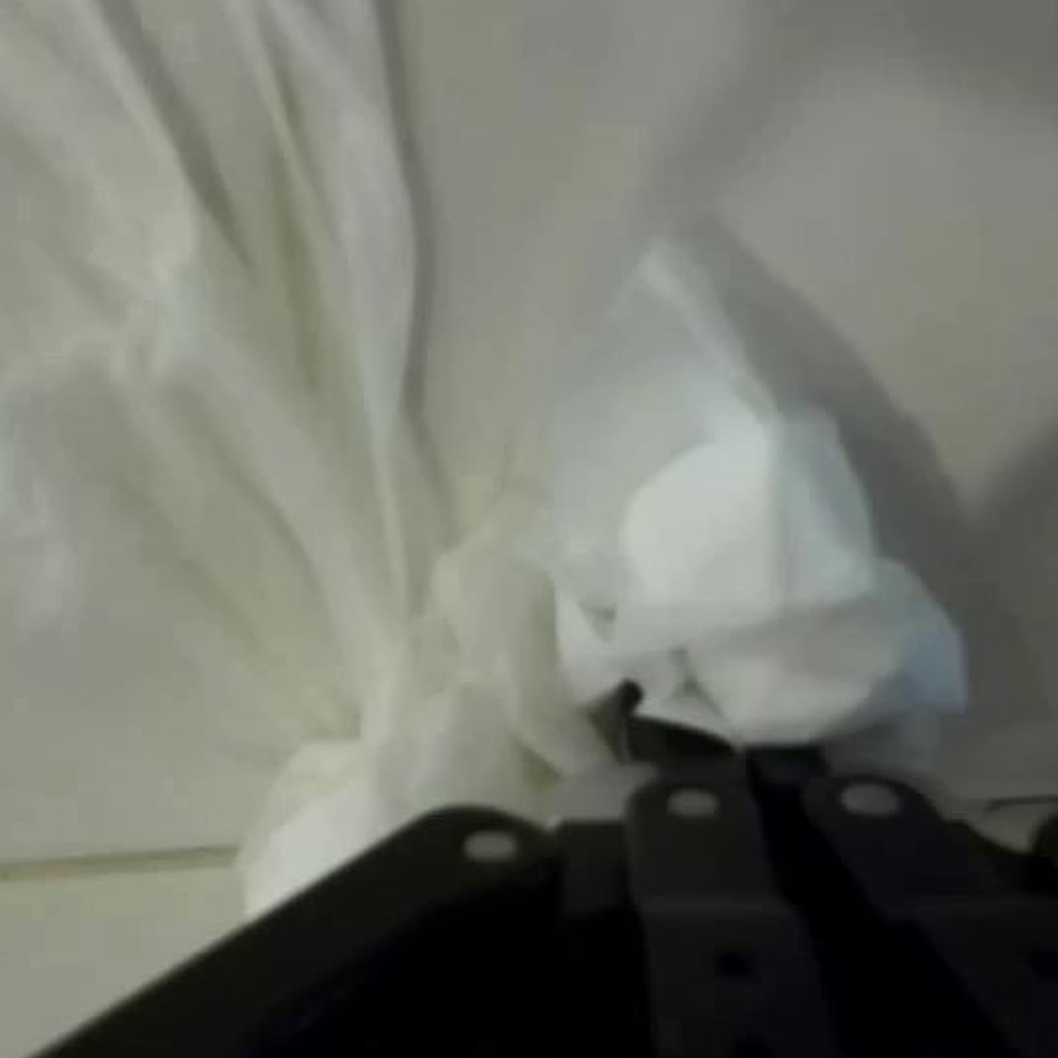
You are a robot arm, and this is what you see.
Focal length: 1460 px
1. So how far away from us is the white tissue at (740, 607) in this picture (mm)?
About 142 mm.
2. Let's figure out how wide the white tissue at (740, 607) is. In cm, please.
I'd estimate 3.4 cm.
